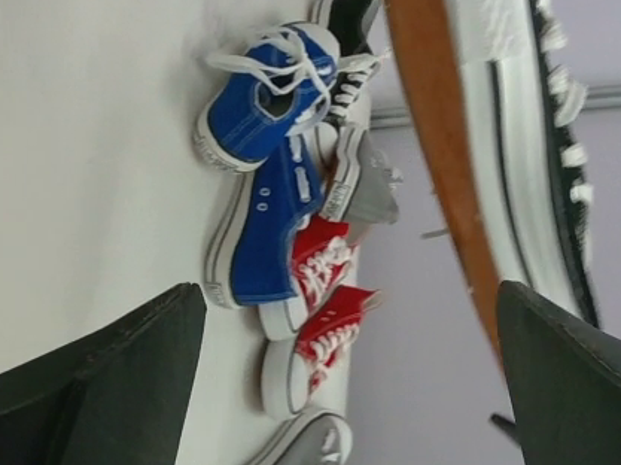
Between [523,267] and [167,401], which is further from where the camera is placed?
[523,267]

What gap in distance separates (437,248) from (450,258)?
0.093ft

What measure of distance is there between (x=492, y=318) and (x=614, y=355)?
139 mm

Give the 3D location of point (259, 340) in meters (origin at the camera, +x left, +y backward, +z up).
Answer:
(0.052, -0.612, -0.112)

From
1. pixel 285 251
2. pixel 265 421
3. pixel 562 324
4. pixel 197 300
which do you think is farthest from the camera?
pixel 265 421

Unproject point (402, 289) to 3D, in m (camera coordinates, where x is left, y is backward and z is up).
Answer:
(-0.150, -0.936, -0.092)

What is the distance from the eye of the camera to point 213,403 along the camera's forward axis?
53.3 cm

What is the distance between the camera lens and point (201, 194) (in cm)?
52.4

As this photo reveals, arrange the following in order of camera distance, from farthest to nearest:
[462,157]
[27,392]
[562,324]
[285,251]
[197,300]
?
[285,251] → [462,157] → [197,300] → [562,324] → [27,392]

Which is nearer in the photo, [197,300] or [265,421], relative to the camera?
[197,300]

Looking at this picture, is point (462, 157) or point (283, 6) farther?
point (283, 6)

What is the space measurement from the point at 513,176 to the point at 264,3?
1.729 ft

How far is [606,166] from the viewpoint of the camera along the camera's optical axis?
0.883m

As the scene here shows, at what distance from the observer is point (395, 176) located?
2.282 ft

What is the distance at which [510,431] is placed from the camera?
241mm

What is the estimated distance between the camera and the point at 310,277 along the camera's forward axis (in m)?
0.624

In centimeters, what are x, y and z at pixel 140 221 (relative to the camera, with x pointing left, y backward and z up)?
(12.8, -44.8, 0.9)

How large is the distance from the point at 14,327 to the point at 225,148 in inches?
8.61

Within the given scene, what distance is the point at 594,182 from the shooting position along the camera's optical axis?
0.881 m

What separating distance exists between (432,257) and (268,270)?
488 mm

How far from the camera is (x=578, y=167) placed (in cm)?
22.0

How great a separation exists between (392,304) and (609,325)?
1.057 feet

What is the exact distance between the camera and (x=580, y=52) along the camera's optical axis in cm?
84.4
